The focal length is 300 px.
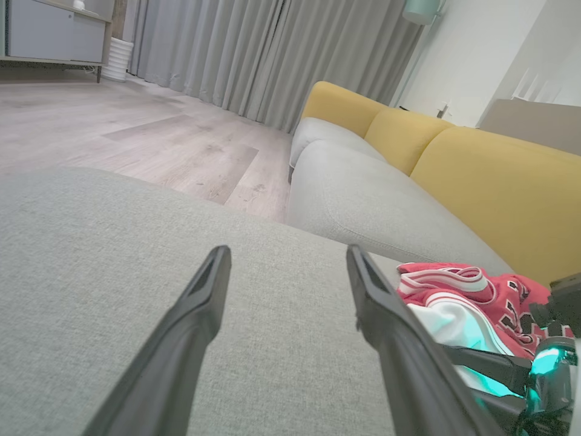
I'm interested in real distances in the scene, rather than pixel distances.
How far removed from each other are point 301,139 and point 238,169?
454 mm

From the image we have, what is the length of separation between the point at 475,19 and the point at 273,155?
5.852ft

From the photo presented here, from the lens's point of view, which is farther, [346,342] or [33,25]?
[33,25]

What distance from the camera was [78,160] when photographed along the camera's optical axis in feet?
3.776

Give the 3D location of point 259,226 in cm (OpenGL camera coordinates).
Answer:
(-4.0, -1.2, -39.5)

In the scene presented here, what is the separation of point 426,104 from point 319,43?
1.444m

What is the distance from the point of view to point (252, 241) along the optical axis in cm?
34.4

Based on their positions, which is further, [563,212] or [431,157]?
[431,157]

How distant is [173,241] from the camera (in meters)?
0.291

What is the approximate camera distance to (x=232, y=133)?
97.85 inches

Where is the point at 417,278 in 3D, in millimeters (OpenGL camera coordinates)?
(135, -64, -313)

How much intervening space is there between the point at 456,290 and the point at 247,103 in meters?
3.499

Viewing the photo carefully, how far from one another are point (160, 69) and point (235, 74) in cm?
83.3

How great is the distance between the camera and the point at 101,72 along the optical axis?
8.480ft

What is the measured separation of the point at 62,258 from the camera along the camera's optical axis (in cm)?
22.6

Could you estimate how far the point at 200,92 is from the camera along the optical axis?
340.4 cm

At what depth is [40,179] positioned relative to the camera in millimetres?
324

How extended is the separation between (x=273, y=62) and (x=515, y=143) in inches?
111.05

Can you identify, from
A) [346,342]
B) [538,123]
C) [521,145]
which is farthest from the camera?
[538,123]

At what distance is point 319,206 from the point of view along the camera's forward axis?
0.731 meters

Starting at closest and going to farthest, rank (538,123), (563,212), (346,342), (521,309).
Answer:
1. (346,342)
2. (521,309)
3. (563,212)
4. (538,123)

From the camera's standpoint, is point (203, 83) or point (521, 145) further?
point (203, 83)

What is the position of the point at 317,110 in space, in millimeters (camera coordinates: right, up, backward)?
(243, 967, -2715)
